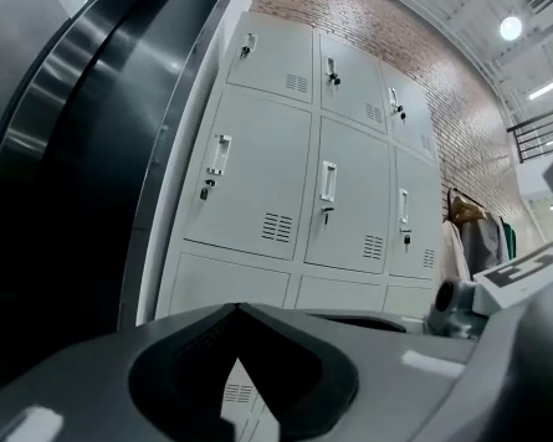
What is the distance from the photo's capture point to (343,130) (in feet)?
1.742

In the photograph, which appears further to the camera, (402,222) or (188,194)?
(402,222)

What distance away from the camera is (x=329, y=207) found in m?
0.479

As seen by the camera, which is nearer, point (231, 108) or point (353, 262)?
point (231, 108)

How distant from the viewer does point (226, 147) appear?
16.76 inches

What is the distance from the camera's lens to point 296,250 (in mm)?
452

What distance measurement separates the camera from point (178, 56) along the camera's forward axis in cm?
24.1

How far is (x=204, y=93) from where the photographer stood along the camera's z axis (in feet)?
1.362

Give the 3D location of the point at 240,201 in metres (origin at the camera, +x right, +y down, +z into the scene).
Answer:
(-0.082, -0.045, 0.424)

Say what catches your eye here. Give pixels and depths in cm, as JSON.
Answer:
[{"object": "locker door", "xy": [249, 175], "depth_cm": 43.6}]

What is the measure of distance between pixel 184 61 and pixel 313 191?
40.2 cm

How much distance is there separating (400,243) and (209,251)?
55.6 centimetres

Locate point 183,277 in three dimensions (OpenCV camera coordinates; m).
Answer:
(-0.202, 0.129, 0.371)

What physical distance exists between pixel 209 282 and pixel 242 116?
424 millimetres

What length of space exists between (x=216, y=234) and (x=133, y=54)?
1.376 feet

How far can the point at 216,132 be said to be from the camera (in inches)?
16.58

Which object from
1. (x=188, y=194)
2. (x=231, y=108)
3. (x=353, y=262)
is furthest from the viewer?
(x=353, y=262)

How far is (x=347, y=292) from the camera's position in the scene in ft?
1.588
